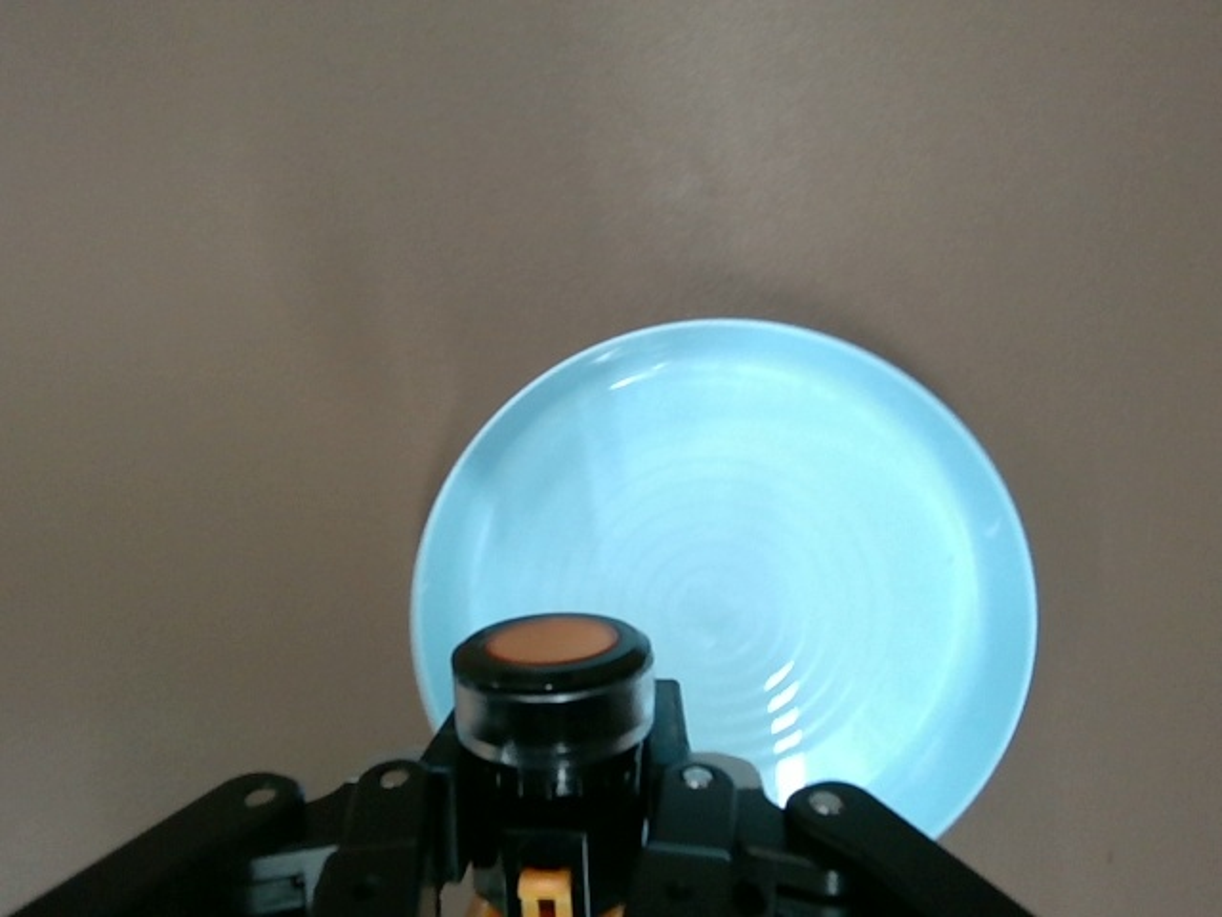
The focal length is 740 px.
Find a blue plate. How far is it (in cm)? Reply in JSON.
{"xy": [749, 491], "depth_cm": 23.1}
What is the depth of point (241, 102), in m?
0.23
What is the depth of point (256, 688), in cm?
25.6
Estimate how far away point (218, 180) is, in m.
0.23
